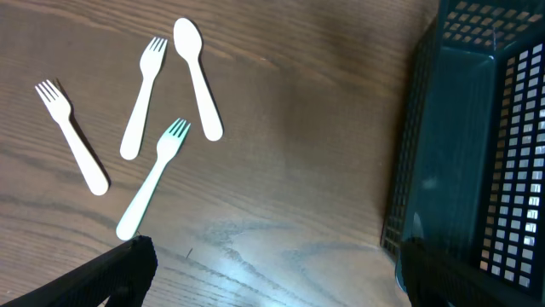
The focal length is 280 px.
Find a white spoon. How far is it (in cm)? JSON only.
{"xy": [188, 41], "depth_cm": 35.0}
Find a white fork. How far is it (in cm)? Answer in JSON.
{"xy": [57, 105], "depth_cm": 34.7}
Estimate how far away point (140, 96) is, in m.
0.348
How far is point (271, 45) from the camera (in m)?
0.351
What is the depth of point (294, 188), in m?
0.331
